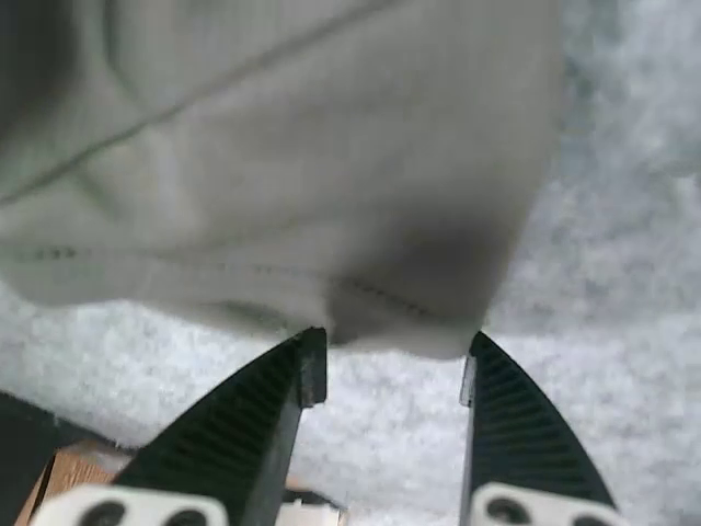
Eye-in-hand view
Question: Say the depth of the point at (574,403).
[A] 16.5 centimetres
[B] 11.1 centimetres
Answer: A

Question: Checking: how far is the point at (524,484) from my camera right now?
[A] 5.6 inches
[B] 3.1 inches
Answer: B

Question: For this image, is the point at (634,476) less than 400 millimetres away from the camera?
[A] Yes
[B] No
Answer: A

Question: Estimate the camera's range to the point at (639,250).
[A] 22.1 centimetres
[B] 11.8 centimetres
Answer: B

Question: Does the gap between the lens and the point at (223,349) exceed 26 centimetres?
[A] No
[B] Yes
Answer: A

